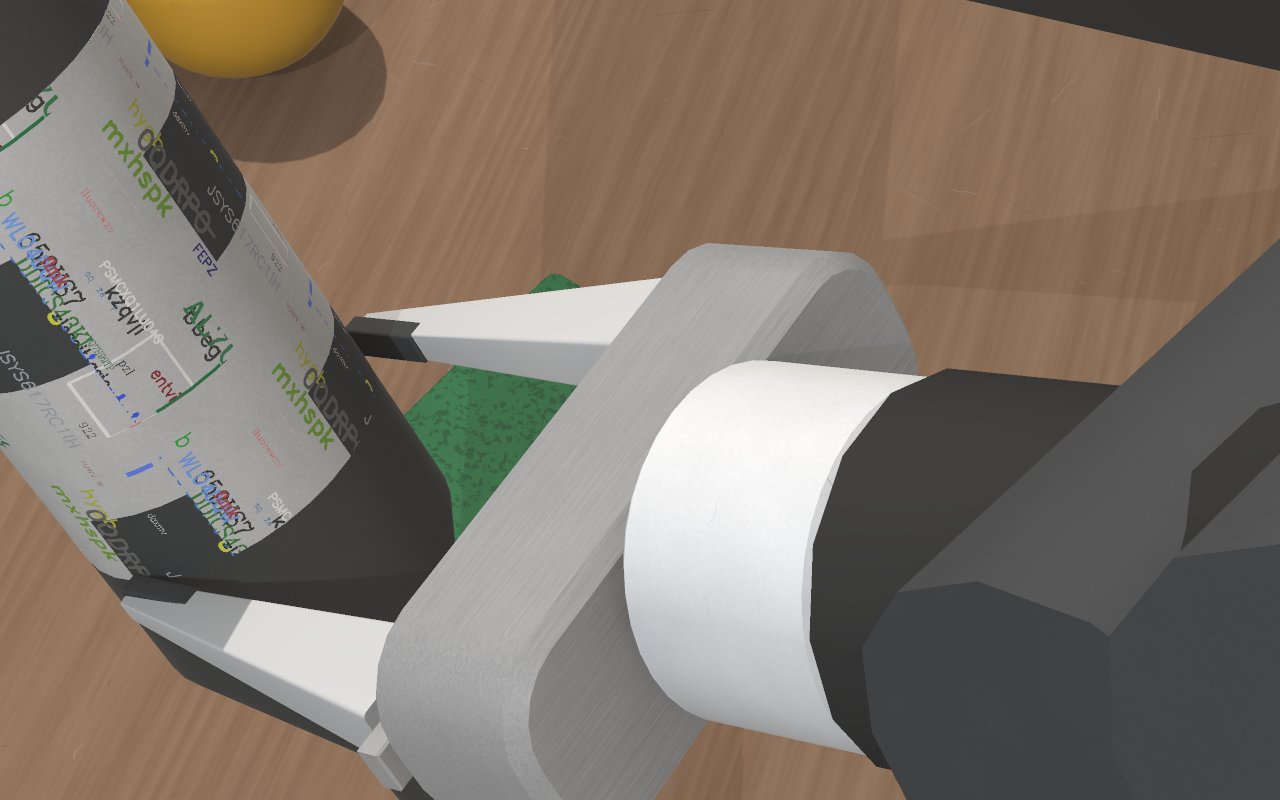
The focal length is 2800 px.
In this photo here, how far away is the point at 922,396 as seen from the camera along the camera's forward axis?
0.473 meters

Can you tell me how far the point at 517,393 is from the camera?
2.784 ft

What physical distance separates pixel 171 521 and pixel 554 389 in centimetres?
27.2

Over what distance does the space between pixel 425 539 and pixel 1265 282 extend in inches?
9.19

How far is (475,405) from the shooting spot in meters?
0.845

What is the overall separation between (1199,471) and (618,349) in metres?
0.163

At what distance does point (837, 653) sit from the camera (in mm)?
465

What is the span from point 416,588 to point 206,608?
0.194 feet

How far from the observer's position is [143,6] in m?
0.938

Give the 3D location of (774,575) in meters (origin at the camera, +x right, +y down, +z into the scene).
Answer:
(0.023, 0.030, 0.474)

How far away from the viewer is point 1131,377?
0.449 m

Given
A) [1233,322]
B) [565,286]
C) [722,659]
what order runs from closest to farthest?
[1233,322]
[722,659]
[565,286]

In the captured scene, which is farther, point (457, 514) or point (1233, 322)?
point (457, 514)

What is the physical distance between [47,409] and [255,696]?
0.299 ft

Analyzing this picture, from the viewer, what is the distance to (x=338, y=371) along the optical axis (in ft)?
1.982

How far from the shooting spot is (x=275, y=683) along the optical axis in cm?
55.0

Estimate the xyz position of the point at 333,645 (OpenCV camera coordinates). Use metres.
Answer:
(-0.060, 0.048, 0.544)

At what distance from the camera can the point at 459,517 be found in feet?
2.688

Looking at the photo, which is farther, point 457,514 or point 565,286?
point 565,286

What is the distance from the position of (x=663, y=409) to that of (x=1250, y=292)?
0.394ft

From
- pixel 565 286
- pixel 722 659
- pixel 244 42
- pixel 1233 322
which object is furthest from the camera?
pixel 244 42

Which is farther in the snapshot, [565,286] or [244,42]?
[244,42]

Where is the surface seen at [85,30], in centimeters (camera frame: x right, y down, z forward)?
(-10.8, -7.2, 54.6)
